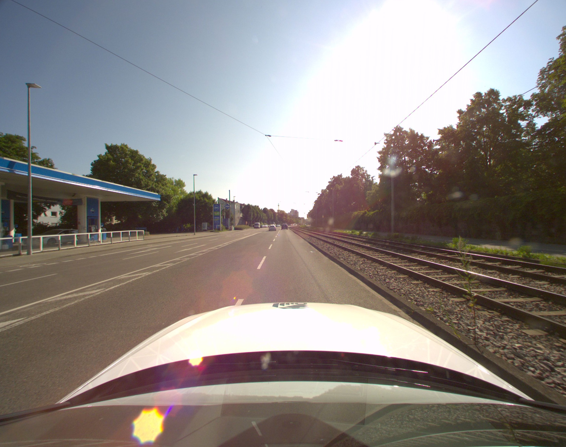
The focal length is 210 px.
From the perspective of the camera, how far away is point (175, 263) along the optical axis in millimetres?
8516

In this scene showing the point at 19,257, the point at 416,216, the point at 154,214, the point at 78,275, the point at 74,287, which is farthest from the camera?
the point at 154,214

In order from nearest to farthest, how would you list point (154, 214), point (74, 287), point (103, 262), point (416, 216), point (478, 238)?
1. point (74, 287)
2. point (103, 262)
3. point (478, 238)
4. point (416, 216)
5. point (154, 214)

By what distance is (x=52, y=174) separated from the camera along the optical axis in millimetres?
14392

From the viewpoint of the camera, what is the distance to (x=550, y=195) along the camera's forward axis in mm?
11311

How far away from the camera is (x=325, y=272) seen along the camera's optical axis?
21.8 ft

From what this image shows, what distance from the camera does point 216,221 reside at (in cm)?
5295

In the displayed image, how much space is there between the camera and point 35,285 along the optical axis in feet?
19.4

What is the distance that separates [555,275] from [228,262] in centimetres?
1032

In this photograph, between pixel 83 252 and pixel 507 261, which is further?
pixel 83 252

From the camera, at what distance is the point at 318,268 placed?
7.24 m

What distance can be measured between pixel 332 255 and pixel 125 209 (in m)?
40.9

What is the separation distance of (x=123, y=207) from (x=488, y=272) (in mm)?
46730

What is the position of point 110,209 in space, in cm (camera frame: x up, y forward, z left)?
(238, 3960, 3296)

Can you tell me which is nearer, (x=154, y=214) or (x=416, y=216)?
(x=416, y=216)

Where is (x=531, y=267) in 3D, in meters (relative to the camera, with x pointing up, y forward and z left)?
(-1.48, 7.01, -8.10)

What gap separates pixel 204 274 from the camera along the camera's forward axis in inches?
255

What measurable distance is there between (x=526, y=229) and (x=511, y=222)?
2.74 ft

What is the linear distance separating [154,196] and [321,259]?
24.2 metres

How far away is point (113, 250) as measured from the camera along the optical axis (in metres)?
15.2

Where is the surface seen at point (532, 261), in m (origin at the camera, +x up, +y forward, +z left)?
(-1.41, 7.68, -8.91)

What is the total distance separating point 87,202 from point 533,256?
31.7 meters

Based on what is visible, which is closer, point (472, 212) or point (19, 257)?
point (19, 257)
